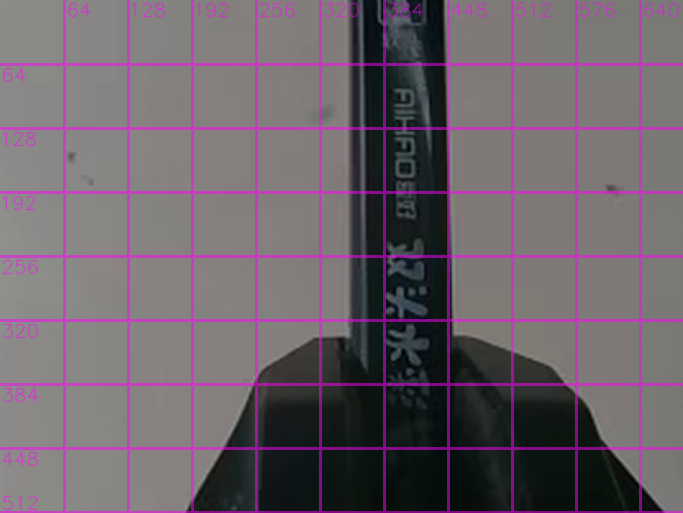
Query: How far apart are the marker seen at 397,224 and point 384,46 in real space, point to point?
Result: 2 centimetres
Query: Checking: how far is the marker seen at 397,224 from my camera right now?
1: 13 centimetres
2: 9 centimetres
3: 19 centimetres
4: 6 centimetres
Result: 2
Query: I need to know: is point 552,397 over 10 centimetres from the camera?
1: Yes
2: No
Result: 2
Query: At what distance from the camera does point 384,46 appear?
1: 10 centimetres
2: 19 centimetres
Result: 1
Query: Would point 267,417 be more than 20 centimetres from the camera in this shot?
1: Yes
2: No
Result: 2
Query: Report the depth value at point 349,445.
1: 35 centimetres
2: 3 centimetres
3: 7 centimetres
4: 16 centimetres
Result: 3
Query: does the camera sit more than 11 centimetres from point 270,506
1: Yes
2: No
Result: 2
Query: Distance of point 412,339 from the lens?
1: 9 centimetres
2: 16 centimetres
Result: 1
